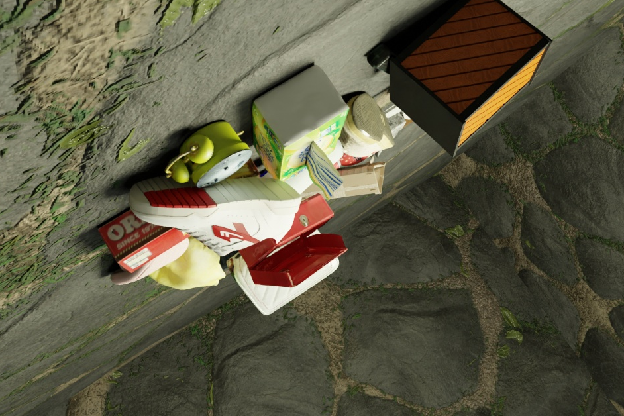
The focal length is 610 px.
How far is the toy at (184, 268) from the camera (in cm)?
115.4
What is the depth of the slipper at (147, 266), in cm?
104.5
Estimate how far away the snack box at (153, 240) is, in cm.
90.5
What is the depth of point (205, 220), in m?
0.776
